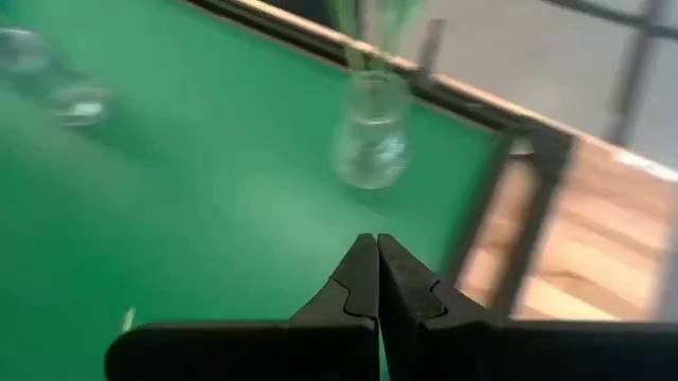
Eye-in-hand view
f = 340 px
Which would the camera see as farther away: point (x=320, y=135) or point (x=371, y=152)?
point (x=320, y=135)
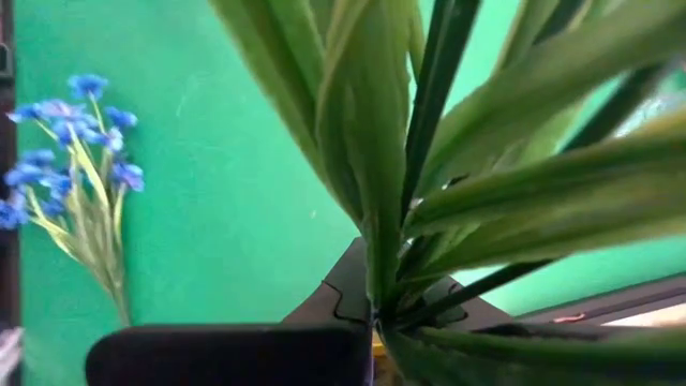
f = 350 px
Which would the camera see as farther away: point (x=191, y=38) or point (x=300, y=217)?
point (x=191, y=38)
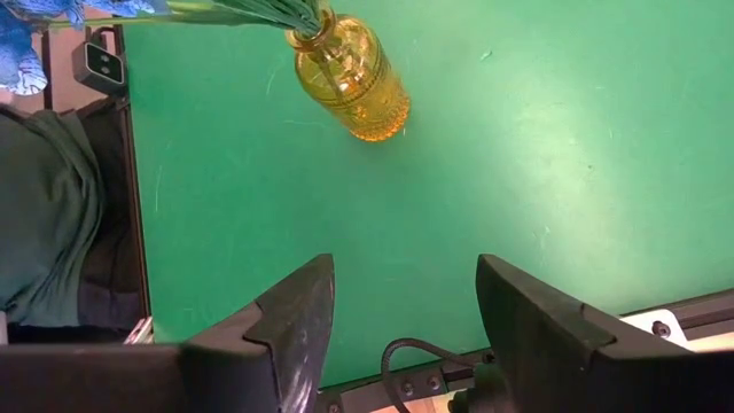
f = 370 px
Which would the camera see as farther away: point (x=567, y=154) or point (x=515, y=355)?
point (x=567, y=154)
